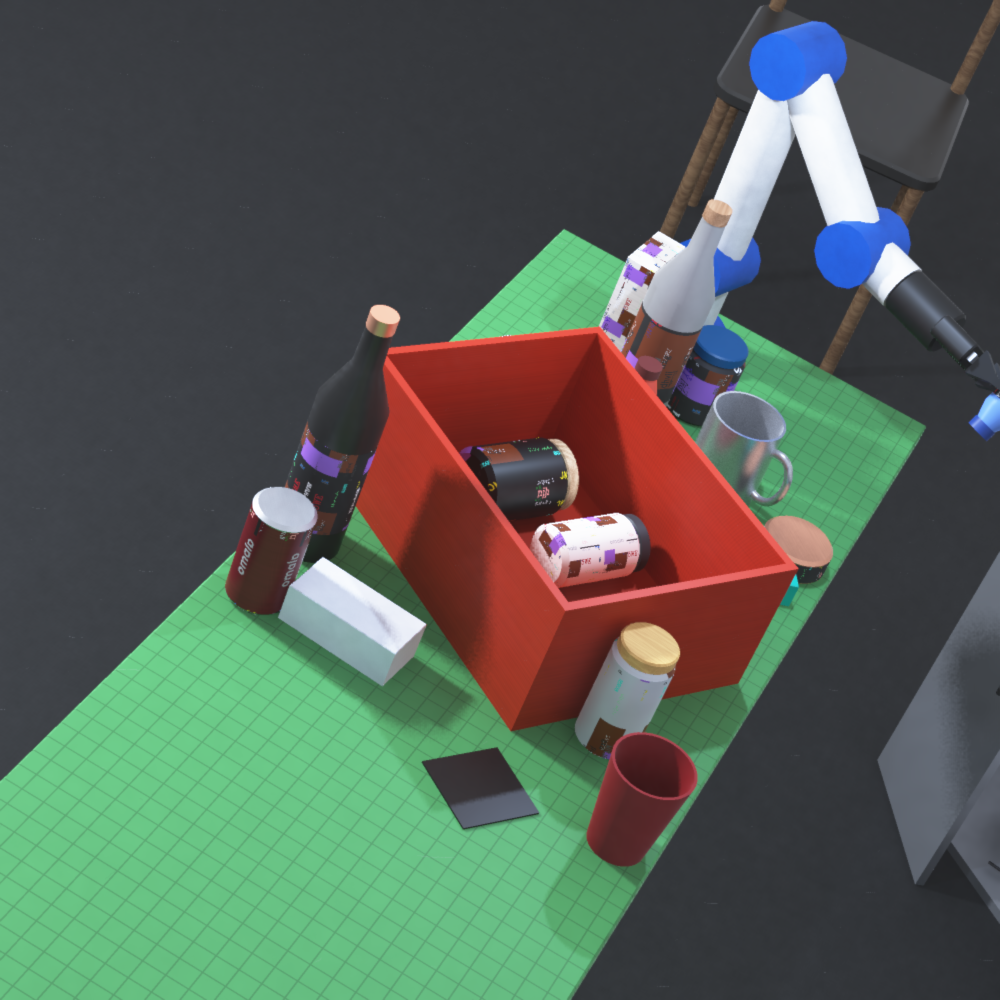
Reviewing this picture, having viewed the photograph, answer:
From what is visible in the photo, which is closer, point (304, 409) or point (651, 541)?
point (651, 541)

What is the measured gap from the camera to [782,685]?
4.017 metres

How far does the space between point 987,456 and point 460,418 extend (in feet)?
7.083

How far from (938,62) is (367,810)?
3998 millimetres

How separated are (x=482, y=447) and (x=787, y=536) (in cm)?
38.6

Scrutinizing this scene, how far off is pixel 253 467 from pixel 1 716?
732 mm

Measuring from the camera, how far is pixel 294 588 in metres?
2.513

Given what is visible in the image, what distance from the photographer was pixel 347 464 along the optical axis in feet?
8.334

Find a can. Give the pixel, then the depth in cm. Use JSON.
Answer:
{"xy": [802, 546], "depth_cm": 285.7}

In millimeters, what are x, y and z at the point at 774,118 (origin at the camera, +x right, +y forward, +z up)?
(321, 2938, 446)

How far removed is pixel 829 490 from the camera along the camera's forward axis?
9.912 feet

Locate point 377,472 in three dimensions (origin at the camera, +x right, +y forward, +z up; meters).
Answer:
(-0.130, 2.671, 0.029)

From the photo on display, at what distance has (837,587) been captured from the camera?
4262mm

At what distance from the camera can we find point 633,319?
2.970m

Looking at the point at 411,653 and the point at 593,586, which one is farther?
the point at 593,586

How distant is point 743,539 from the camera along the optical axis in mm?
2642

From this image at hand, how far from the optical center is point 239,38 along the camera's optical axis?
502.0 centimetres

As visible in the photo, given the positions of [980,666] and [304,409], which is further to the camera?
[304,409]
